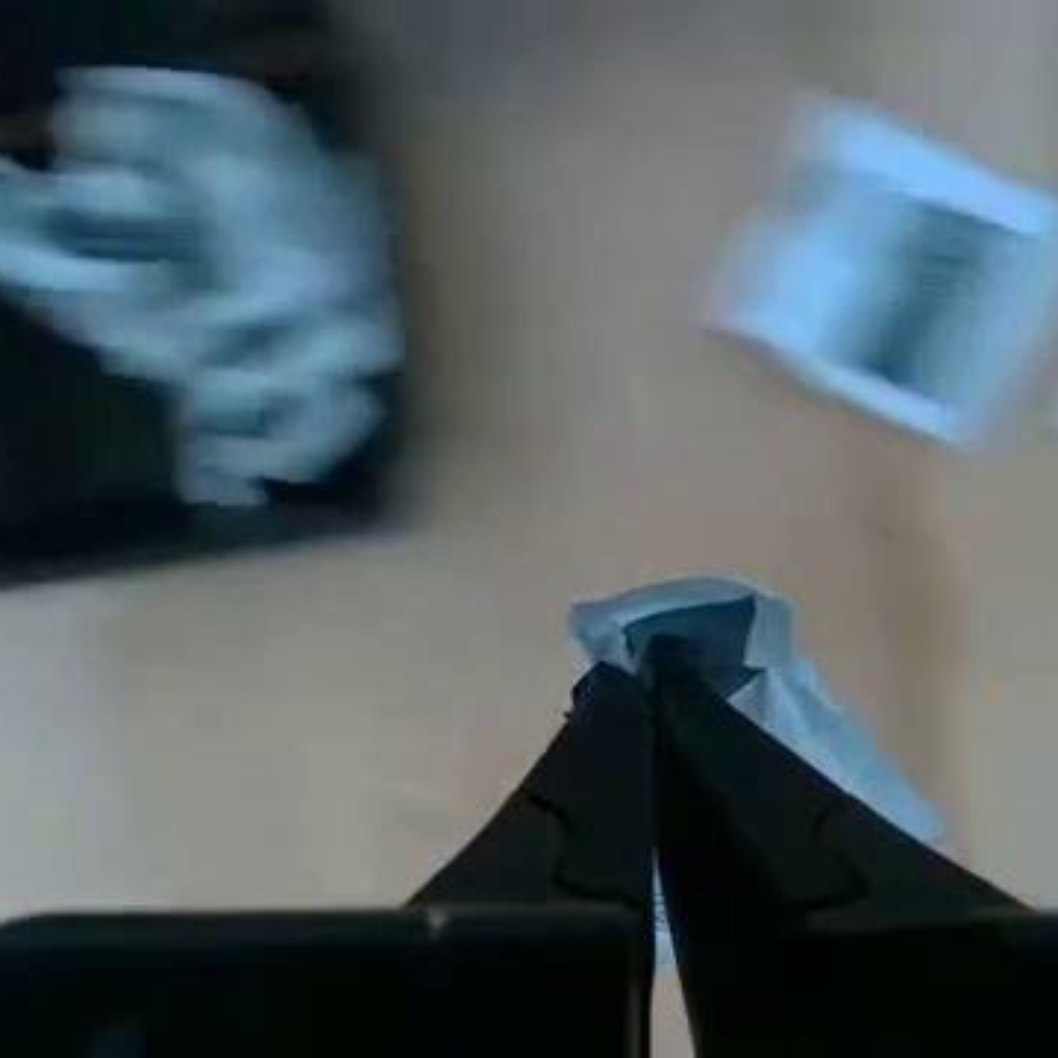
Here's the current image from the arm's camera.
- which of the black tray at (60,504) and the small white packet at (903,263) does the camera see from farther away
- The black tray
